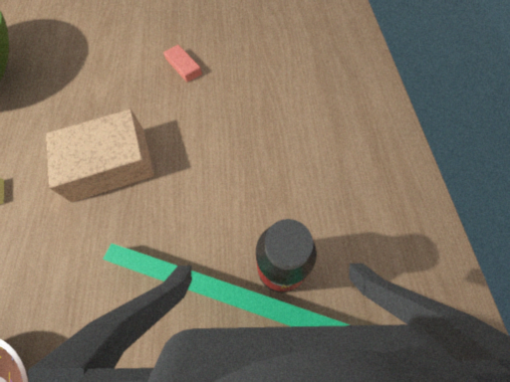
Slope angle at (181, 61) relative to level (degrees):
1
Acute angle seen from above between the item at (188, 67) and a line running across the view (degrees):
53
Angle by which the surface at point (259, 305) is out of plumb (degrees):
90
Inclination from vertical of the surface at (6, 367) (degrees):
45
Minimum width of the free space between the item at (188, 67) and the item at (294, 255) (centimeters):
23.0
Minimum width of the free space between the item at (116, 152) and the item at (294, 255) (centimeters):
14.0
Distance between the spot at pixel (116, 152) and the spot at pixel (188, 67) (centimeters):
14.9
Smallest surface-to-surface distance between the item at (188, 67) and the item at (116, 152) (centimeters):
8.2
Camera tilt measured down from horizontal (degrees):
65
